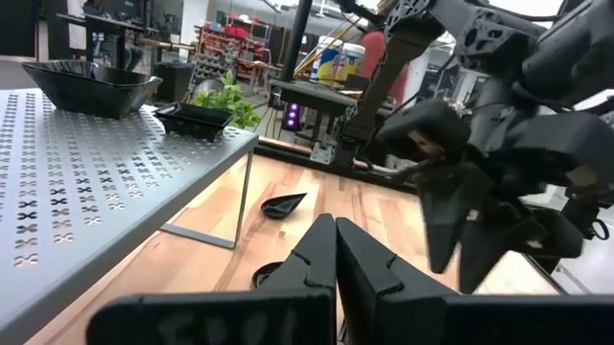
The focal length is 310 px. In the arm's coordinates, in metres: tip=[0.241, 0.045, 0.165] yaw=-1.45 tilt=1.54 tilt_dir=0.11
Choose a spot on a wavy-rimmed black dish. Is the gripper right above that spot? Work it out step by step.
Wavy-rimmed black dish: pixel (86, 87)
Spot straight below the gripper: (313, 307)
Offset right in the picture ≈ -0.214 m
Offset up in the picture ≈ 0.194 m
Picture right, in the arm's axes = (cos(yaw), sin(yaw)) = (cos(-1.45), sin(-1.45)) = (0.121, -0.993)
Picture up, in the arm's axes = (-sin(yaw), cos(yaw)) = (0.993, 0.121)
Move = offset right × picture right + offset up × picture up = -0.214 × (0.121, -0.993) + 0.194 × (0.993, 0.121) = (0.167, 0.236) m
Target = tip + move = (0.241, 0.045) + (0.167, 0.236) = (0.408, 0.281) m
Length of the move = √(0.167² + 0.236²) = 0.289 m
Lined up (within 0.02 m)? 0.289 ≥ 0.02, so no
